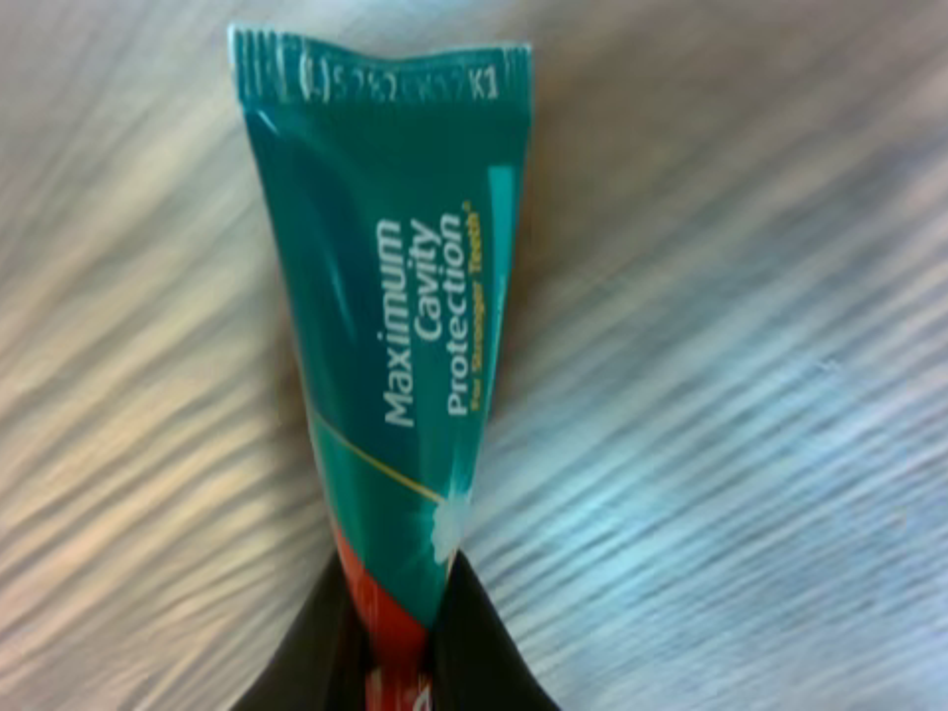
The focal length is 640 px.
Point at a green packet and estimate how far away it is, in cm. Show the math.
Location: (390, 137)
Endpoints: (380, 60), (380, 660)
Span in the image = 660 - 60 = 600 px
Physical span ≈ 6.9 cm
Distance = focal length × physical span / span in the image = 640 × 6.9 / 600 = 7.4 cm
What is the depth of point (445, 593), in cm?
7.6
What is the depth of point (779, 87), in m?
0.077
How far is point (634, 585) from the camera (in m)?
0.109
